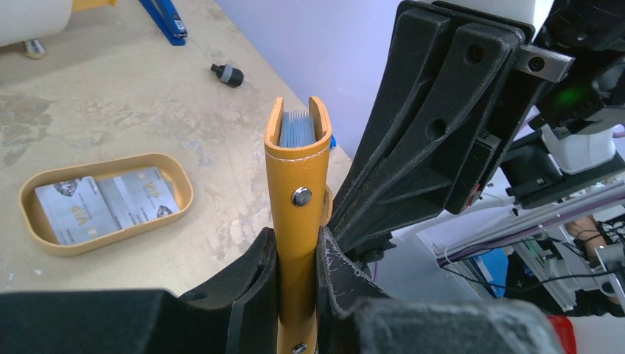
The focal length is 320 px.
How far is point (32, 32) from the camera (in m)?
0.40
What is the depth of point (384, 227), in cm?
17.2
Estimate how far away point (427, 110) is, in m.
0.14
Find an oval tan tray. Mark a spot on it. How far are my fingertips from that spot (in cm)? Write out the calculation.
Where the fingertips would meet: pixel (300, 233), depth ≈ 14.8 cm
Oval tan tray: pixel (105, 169), depth ≈ 43.3 cm
Forward = object depth - fingertip depth = 43.3 - 14.8 = 28.5 cm
Right of the fingertips ≈ -28.5 cm
Down from the fingertips ≈ -3.9 cm
Total distance = √(forward² + right² + down²) = √(28.5² + (-28.5)² + (-3.9)²) = 40.5 cm
